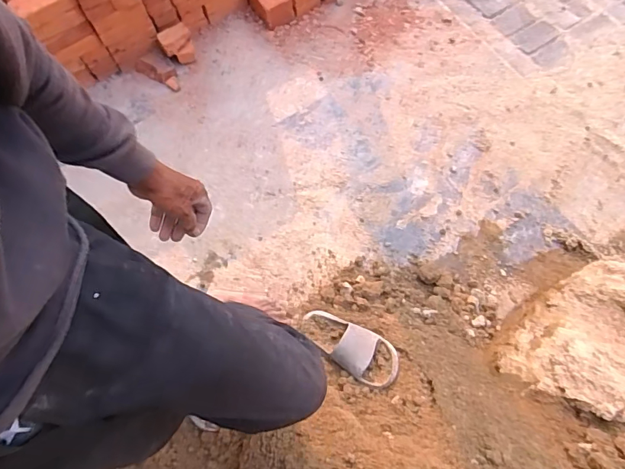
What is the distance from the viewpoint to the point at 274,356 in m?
0.524

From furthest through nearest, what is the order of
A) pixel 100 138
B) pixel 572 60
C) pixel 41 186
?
1. pixel 572 60
2. pixel 100 138
3. pixel 41 186

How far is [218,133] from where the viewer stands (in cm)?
136.1

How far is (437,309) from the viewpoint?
3.584 feet

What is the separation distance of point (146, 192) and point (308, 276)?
690 millimetres

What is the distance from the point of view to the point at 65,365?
0.347 m

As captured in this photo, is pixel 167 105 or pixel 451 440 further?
pixel 167 105

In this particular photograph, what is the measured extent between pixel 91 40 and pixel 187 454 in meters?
1.165

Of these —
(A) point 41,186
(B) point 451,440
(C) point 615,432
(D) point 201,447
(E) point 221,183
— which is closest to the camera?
(A) point 41,186

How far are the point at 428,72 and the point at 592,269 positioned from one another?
2.533ft

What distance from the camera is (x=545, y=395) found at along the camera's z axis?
32.28 inches

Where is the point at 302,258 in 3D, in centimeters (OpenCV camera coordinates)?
(-2.7, 6.6, 120.8)

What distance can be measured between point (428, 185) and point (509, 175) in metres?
0.240

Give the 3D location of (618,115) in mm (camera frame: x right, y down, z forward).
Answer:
(931, -363, 1337)

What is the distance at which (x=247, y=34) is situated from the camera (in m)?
1.490

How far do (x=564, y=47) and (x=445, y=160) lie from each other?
599mm

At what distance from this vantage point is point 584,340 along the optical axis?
87.6 cm

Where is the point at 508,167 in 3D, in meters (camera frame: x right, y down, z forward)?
(0.576, -0.198, 1.292)

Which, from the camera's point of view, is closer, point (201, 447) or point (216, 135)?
point (201, 447)

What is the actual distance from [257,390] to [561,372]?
0.618 meters

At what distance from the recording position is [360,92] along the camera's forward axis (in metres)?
1.395

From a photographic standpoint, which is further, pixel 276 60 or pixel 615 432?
pixel 276 60

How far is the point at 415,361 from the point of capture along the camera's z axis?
3.241 ft
